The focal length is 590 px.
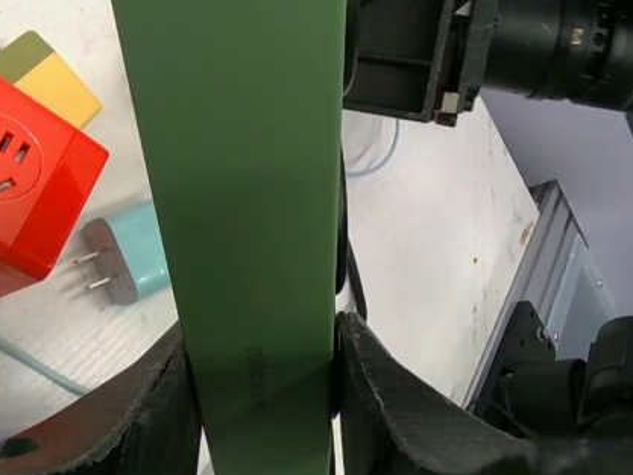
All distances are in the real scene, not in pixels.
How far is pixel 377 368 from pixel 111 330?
0.20m

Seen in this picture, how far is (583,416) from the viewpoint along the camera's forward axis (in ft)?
1.42

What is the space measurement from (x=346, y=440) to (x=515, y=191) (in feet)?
1.85

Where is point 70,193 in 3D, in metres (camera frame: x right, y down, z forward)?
(-0.090, -0.016, 0.214)

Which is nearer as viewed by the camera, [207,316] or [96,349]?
[207,316]

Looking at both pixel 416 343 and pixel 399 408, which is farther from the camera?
pixel 416 343

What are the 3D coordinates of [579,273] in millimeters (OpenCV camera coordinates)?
(303, 42, 684)

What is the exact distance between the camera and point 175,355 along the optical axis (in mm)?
111

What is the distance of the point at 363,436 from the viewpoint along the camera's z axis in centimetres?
8.6

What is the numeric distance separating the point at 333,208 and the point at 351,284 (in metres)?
0.32

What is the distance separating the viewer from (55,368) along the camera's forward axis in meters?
0.25

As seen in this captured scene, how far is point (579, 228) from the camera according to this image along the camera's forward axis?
71.9 cm

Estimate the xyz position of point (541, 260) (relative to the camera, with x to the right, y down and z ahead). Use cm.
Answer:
(23.8, 2.4, 63.0)

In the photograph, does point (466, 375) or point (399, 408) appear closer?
point (399, 408)

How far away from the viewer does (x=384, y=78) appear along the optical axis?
10.04 inches

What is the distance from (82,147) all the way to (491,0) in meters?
0.18

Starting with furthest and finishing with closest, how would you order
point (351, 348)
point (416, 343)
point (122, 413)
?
point (416, 343)
point (351, 348)
point (122, 413)

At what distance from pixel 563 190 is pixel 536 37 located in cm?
47.3

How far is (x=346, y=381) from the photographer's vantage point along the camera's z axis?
0.11 metres

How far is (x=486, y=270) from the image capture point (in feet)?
1.80

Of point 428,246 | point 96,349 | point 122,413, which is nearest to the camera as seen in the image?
point 122,413

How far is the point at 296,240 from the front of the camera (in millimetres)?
95
